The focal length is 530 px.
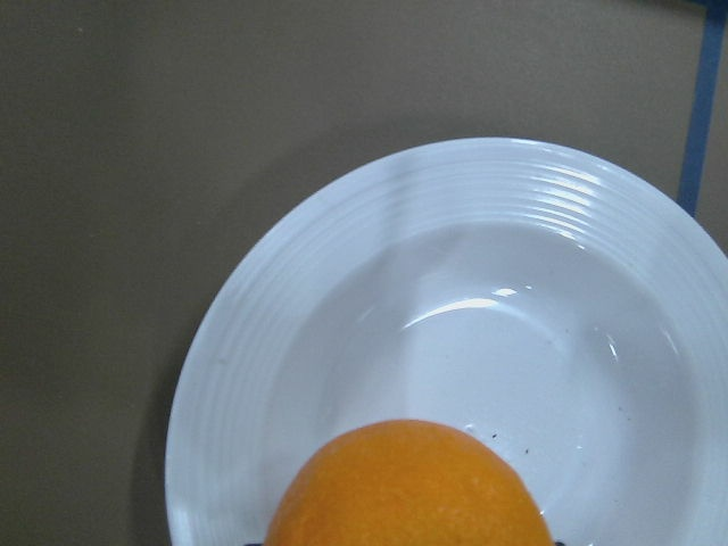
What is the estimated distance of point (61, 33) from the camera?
7.87 inches

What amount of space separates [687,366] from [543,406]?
0.181 ft

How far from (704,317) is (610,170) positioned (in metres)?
0.067

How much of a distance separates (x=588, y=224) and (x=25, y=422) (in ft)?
0.725

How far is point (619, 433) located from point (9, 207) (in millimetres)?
254

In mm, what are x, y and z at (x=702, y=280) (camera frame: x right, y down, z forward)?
(124, 2, 194)

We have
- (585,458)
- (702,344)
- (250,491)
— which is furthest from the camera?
(585,458)

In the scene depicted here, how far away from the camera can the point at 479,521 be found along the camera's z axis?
11.7 centimetres

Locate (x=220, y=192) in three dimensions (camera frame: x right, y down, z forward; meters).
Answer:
(-0.056, -0.032, 0.206)

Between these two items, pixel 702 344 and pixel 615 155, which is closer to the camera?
pixel 702 344

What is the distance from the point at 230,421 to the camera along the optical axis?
17.3 cm

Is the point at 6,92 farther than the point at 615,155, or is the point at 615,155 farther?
the point at 615,155

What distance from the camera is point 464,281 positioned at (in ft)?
0.668

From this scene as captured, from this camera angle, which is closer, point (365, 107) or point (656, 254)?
point (656, 254)

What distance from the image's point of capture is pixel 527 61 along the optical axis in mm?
222

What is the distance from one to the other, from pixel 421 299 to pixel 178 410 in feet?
0.309

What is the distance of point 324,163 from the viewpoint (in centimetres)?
21.1

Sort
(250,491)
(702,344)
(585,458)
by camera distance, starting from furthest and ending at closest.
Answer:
(585,458)
(702,344)
(250,491)

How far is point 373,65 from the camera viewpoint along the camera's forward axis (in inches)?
8.42

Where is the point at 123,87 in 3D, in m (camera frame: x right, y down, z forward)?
(-0.092, -0.072, 0.203)

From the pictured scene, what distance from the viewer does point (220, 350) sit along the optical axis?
0.169 m

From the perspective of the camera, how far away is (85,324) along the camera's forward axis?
20.1 centimetres
